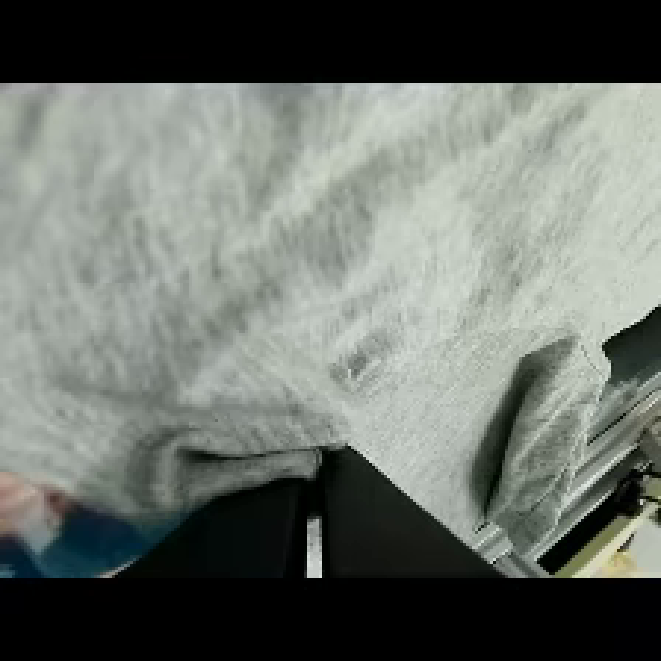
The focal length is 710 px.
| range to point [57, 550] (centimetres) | 11.0 |
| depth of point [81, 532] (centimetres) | 11.1 |
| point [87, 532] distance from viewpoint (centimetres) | 11.2 |
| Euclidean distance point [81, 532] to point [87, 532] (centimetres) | 0.1 |
